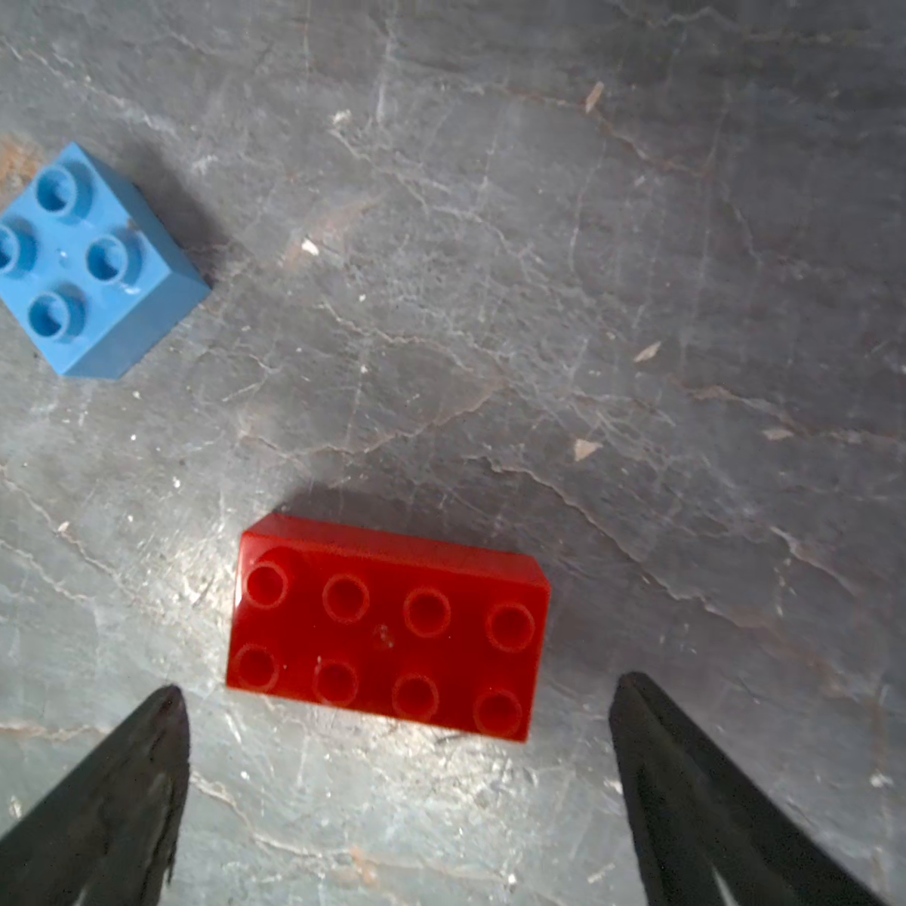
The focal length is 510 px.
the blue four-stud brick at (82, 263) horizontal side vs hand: Left.
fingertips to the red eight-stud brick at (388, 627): 1.7 cm.
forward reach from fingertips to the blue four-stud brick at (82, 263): 4.1 cm.
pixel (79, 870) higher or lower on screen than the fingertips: Lower.
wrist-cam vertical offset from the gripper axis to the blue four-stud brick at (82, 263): 7.2 cm up.
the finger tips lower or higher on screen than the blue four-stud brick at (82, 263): Lower.
